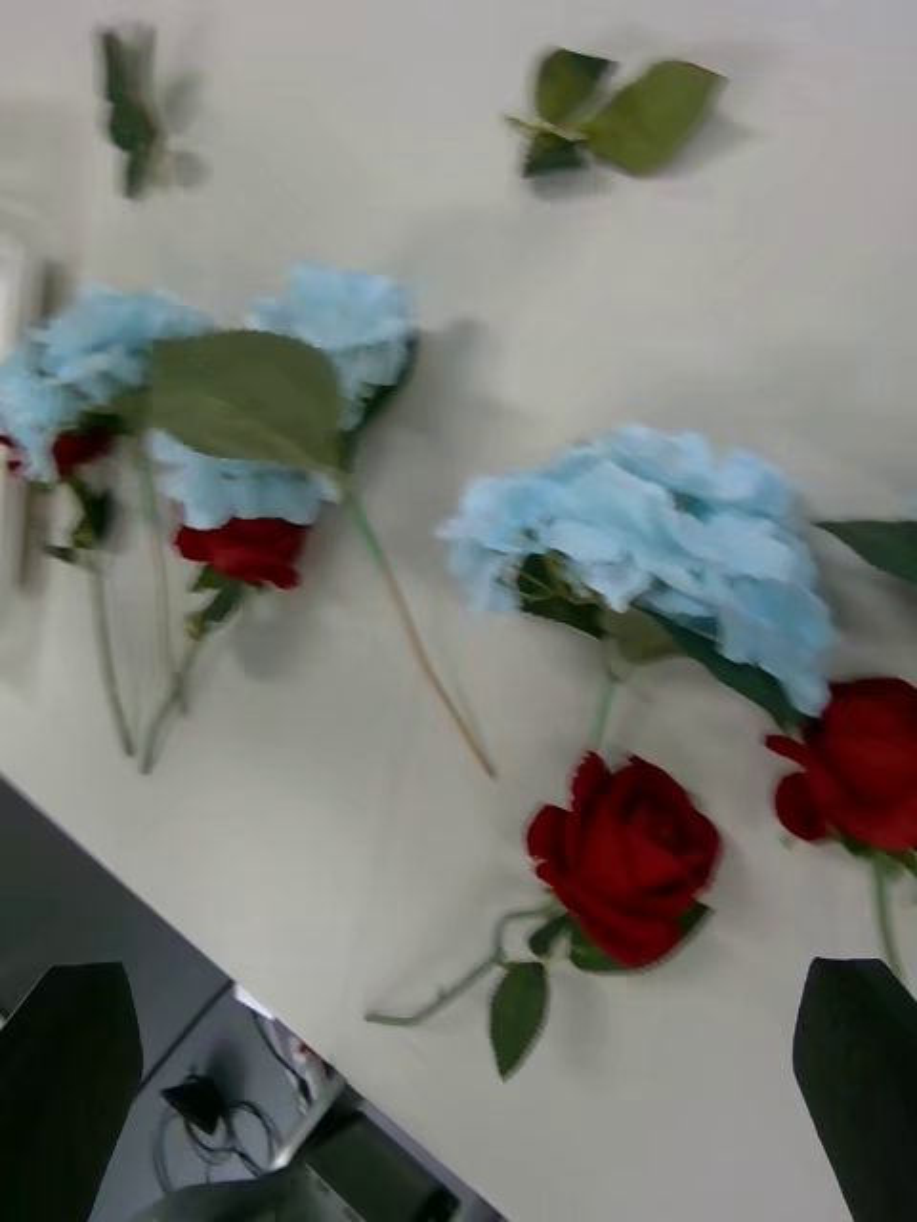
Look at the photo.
How far does the camera sit from the red flower at 621,848? No need to be exact.
~321mm
How wide is the red flower at 621,848 from the gripper's point of view? No need to be exact.
~79mm
what depth is the blue flower at 652,543 at
No need to be exact.
~278mm
